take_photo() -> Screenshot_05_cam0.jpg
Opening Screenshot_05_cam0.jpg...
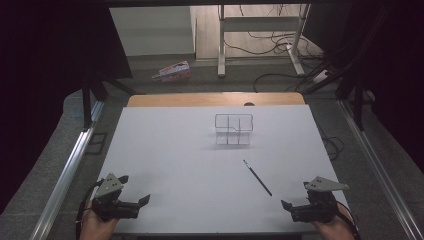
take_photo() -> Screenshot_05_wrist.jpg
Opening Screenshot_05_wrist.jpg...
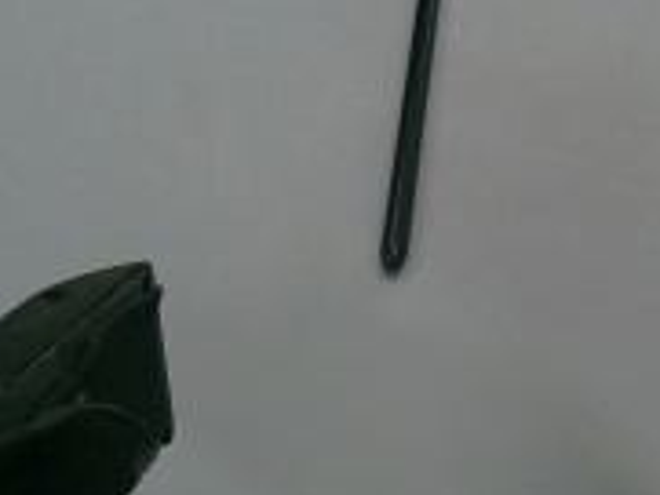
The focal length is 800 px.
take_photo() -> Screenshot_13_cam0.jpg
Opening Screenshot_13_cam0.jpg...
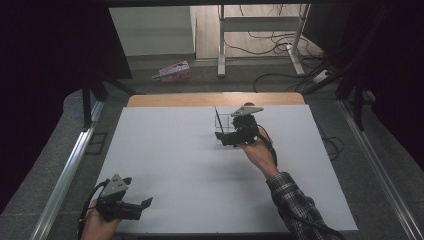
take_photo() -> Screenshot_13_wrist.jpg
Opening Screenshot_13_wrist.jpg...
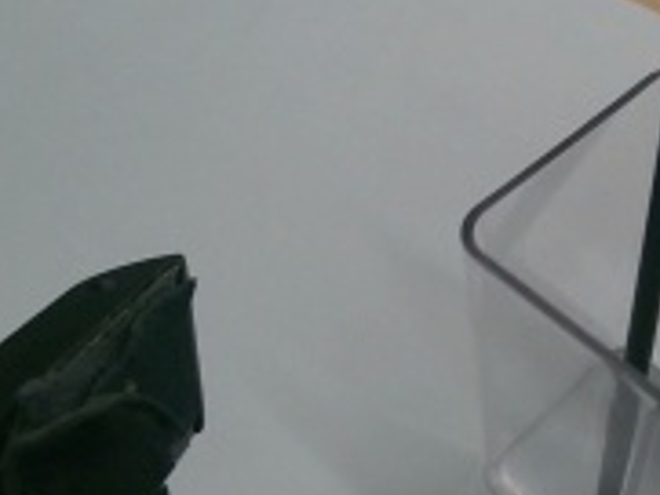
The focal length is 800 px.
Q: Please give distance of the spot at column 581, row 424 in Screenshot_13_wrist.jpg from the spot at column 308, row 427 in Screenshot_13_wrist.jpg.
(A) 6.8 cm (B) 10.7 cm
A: (B)
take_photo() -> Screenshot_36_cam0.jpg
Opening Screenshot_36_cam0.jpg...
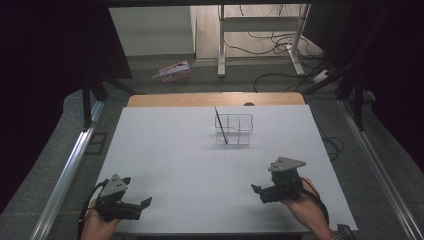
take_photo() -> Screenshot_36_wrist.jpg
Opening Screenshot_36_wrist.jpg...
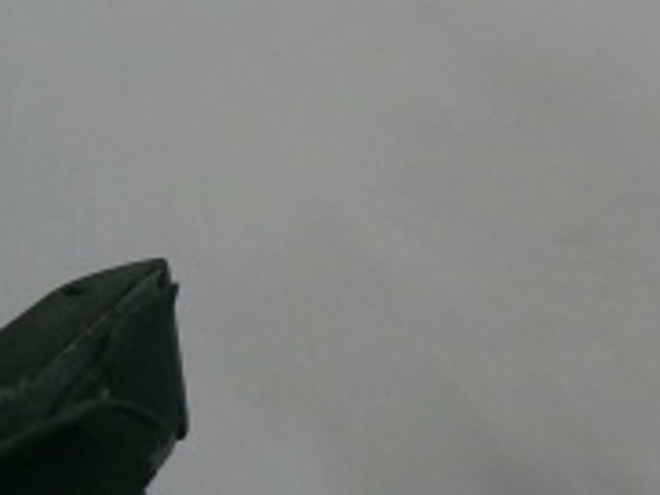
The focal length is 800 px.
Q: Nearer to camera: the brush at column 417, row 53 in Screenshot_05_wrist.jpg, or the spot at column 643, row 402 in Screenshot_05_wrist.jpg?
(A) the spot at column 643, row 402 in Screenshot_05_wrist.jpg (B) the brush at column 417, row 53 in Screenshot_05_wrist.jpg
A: (A)
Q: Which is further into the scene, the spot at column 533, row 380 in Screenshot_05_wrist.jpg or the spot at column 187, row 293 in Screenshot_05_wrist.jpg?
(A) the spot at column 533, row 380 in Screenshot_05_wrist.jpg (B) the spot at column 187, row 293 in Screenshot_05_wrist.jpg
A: (B)
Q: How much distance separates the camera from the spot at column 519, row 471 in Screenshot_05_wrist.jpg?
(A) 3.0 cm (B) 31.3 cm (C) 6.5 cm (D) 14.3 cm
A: (D)
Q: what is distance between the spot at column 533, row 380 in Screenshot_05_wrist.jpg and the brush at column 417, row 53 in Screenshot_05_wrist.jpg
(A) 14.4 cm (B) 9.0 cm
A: (B)
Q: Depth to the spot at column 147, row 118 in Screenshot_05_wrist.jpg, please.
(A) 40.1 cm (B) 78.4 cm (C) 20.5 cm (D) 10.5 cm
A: (C)
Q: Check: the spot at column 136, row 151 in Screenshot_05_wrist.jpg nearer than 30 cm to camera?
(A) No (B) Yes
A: (B)
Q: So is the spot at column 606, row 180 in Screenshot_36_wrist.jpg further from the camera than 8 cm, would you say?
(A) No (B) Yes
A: (B)
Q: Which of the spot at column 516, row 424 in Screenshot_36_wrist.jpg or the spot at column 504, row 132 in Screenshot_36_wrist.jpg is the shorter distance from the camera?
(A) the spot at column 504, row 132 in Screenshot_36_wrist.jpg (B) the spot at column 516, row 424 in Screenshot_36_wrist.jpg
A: (B)
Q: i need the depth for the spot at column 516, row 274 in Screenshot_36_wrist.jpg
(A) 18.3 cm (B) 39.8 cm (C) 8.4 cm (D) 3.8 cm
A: (A)
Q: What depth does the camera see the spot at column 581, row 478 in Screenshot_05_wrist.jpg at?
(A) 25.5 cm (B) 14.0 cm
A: (B)
